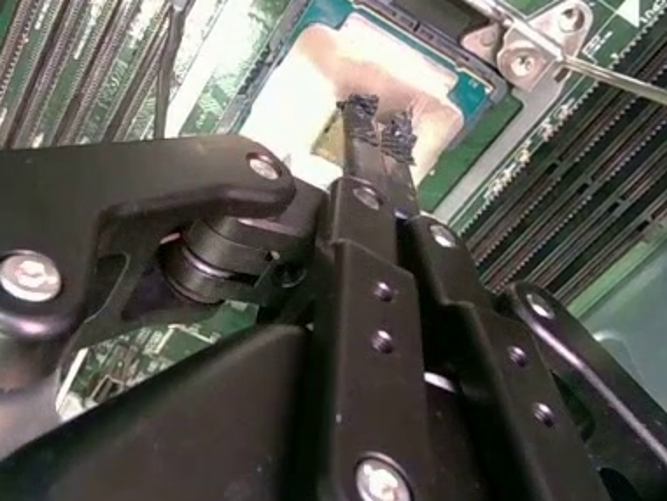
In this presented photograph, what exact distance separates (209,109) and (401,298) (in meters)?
0.086

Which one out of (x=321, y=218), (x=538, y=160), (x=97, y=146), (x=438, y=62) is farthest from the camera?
(x=538, y=160)

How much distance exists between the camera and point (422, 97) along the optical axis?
0.153 meters

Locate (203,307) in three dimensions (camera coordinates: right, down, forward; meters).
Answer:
(-0.021, 0.009, 0.111)

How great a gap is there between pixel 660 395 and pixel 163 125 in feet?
0.443

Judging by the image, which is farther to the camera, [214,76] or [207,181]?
[214,76]

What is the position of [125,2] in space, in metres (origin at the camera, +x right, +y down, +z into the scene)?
(-0.045, -0.054, 0.146)

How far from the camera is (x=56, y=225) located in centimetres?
7.7

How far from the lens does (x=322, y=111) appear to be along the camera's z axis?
15.6 centimetres

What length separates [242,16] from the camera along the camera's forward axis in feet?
0.489

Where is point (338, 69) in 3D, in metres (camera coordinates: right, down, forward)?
(0.001, -0.040, 0.150)

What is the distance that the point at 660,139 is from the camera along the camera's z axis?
16.6 cm

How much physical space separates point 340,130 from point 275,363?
0.274ft

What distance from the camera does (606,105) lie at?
0.516 ft

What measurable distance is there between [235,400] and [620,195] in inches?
5.16

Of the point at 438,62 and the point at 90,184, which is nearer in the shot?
the point at 90,184

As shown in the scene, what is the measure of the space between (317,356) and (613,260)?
131 mm

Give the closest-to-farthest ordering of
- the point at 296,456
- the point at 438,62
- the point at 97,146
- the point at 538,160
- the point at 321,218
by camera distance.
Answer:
the point at 296,456 < the point at 97,146 < the point at 321,218 < the point at 438,62 < the point at 538,160

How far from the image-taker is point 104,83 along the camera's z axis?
15.7 centimetres

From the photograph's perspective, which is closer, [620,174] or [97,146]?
[97,146]

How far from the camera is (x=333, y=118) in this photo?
0.517ft

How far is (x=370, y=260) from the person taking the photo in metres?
0.100

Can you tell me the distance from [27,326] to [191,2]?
4.03 inches
